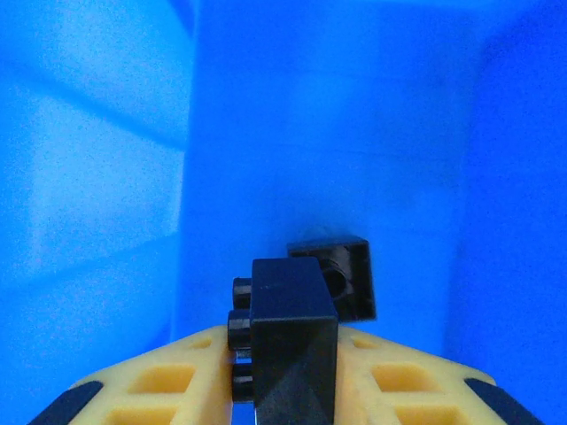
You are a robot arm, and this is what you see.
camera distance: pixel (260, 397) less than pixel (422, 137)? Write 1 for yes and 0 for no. 1
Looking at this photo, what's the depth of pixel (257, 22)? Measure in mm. 152 mm
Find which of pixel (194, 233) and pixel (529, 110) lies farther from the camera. Pixel (194, 233)
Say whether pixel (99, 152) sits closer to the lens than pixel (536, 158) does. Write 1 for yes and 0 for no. 1
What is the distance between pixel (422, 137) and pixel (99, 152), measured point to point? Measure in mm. 131 mm
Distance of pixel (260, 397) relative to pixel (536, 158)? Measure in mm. 117 mm
